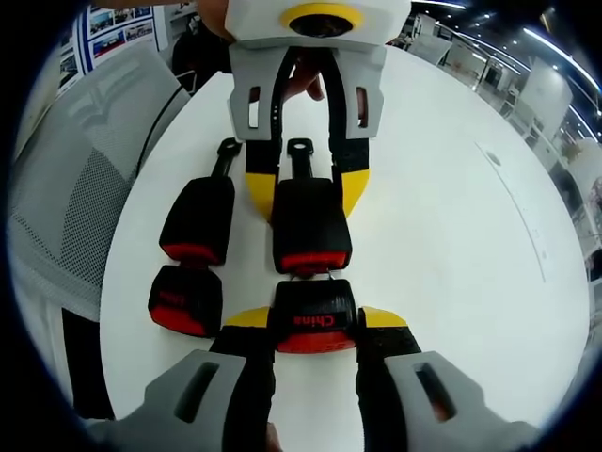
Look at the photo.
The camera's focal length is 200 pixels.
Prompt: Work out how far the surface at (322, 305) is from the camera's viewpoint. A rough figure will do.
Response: 11 cm

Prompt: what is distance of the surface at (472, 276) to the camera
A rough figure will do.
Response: 15 cm

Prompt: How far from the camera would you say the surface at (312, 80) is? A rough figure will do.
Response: 12 cm

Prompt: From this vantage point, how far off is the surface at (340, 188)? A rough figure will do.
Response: 14 cm

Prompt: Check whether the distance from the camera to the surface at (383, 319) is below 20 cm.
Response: yes

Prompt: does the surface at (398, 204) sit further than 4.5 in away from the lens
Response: yes

